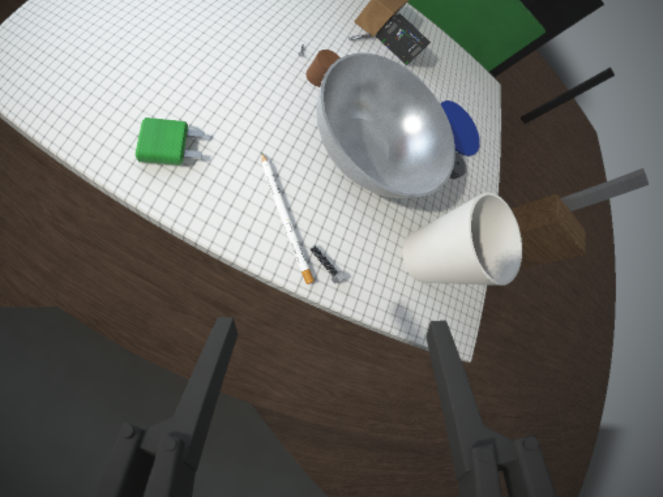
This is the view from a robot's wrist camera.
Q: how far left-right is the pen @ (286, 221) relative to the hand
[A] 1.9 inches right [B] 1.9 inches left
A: B
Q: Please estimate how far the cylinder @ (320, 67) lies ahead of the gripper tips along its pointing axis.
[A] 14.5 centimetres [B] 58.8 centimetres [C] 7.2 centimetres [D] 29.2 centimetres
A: D
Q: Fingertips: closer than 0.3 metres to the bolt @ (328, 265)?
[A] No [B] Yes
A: B
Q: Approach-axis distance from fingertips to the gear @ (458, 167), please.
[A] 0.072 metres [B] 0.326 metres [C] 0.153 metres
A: B
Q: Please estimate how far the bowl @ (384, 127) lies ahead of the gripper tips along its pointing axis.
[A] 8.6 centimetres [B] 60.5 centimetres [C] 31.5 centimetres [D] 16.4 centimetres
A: C
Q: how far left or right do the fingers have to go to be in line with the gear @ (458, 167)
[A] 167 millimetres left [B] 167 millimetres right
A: B
